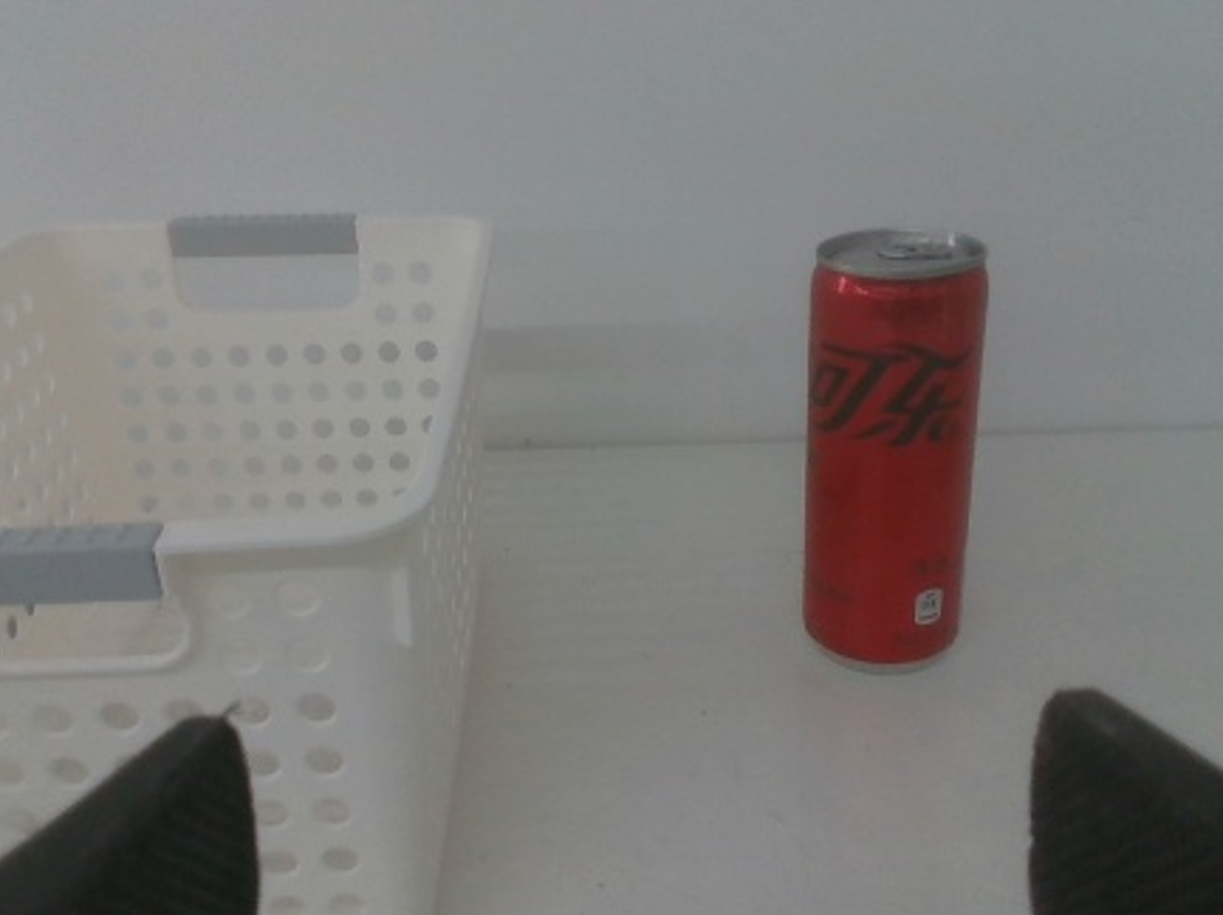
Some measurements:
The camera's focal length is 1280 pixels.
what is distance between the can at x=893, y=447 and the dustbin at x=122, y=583 Just about 9.3 in.
